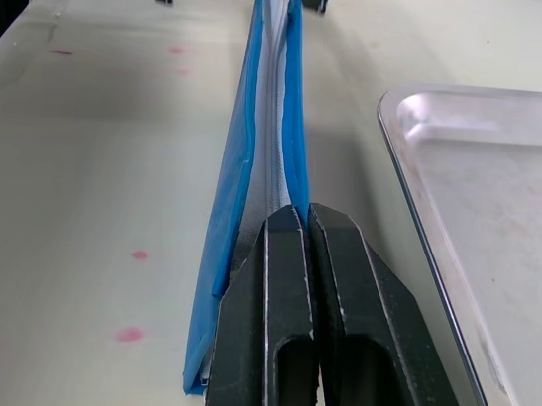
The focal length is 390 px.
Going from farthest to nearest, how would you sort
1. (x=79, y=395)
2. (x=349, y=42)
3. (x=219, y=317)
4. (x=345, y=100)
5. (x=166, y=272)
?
(x=349, y=42)
(x=345, y=100)
(x=166, y=272)
(x=79, y=395)
(x=219, y=317)

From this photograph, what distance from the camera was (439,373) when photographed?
5.7cm

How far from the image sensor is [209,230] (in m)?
0.192

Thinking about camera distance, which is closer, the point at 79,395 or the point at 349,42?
the point at 79,395

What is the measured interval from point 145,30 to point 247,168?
10.42 inches

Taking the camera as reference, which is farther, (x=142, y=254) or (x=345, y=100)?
(x=345, y=100)

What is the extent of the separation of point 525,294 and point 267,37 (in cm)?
17.7

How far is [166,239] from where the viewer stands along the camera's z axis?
0.187 metres

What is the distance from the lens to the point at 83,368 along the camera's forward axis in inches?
5.77

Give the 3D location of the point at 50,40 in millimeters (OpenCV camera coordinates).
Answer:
(-172, -127, 293)

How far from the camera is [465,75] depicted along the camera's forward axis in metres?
0.325

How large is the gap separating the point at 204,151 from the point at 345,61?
0.155 m

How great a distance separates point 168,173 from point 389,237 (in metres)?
0.123

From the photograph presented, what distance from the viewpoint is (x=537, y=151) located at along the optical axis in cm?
27.3

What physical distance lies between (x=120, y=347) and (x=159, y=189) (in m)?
0.083

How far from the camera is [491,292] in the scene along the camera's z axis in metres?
0.191

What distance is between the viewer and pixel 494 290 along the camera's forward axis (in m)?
0.191

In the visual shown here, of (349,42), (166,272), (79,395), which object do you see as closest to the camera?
(79,395)

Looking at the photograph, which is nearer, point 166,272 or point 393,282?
point 393,282

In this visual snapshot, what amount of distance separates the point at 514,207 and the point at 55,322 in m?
0.249

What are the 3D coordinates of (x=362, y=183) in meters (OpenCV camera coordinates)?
(0.052, -0.011, 0.223)

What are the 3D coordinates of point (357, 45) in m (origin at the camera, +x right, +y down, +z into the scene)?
(0.075, -0.138, 0.336)

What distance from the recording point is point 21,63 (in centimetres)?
26.8
